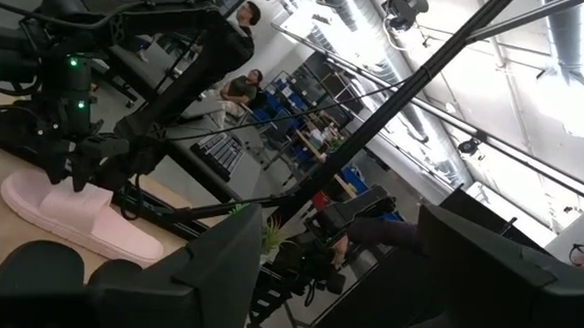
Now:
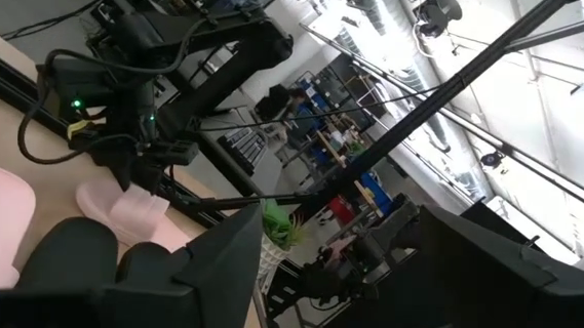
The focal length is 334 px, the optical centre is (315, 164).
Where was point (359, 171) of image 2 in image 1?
[338, 167]
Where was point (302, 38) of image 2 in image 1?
[274, 38]
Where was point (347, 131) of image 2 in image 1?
[326, 129]
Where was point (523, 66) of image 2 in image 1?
[491, 53]
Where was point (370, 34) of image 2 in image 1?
[341, 30]
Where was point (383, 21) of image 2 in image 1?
[353, 17]
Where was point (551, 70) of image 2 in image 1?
[517, 56]
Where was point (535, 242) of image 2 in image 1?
[513, 224]
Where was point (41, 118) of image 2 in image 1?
out of view
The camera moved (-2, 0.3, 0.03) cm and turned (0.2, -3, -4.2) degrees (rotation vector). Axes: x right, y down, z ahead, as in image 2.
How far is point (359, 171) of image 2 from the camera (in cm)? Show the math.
Match in image 1: (338, 167)
Lens distortion: small
With the camera's turn undone = (338, 167) rotated by (-0.2, 3, 4.2) degrees = (355, 171)
Parallax in x = 355 − 359 = -4 px, too small to triangulate
Estimated depth ≈ 82.6 cm
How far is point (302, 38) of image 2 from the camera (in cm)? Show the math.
Match in image 1: (274, 38)
Lens distortion: small
With the camera's turn undone = (274, 38) rotated by (-0.2, 3, 4.2) degrees = (301, 38)
Parallax in x = 301 − 302 = -1 px, too small to triangulate
Estimated depth ≈ 494.4 cm
